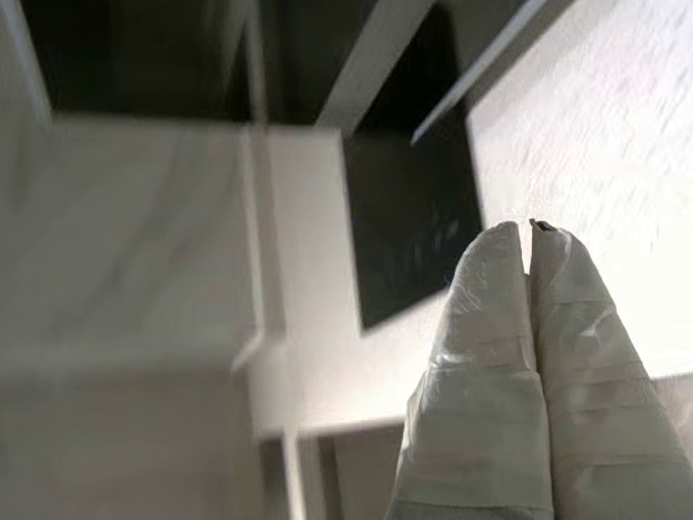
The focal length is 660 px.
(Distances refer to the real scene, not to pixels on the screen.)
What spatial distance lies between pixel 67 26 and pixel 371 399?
1.709 feet

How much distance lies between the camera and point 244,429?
54.93 inches

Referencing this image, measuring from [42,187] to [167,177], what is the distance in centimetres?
19.8

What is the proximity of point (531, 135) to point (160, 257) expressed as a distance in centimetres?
94.1

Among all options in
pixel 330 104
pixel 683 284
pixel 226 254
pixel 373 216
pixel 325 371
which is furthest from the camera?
pixel 226 254

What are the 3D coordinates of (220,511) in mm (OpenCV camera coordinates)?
(-243, 499, 1333)

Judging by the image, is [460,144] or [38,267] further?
[38,267]

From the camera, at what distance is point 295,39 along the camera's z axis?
36.4 cm

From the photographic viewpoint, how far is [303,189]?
1015mm

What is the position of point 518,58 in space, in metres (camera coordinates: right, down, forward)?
(0.107, -0.126, 0.400)

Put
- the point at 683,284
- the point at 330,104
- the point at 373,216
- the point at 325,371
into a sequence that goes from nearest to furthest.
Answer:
the point at 683,284 < the point at 330,104 < the point at 373,216 < the point at 325,371

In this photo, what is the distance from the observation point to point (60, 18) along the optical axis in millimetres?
341

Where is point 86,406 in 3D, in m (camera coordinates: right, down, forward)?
(-0.487, 0.281, 1.335)

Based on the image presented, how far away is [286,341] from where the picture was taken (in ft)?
3.98

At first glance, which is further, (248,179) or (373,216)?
(248,179)

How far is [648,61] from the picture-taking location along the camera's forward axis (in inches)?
11.56

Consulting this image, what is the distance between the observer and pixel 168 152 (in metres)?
1.28

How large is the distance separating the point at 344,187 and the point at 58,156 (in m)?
0.68

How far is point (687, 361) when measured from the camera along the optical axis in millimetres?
282

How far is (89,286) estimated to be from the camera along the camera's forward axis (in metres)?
1.18

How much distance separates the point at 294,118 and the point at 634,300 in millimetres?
254

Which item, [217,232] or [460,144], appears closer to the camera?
[460,144]

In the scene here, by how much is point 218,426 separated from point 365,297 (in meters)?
0.75
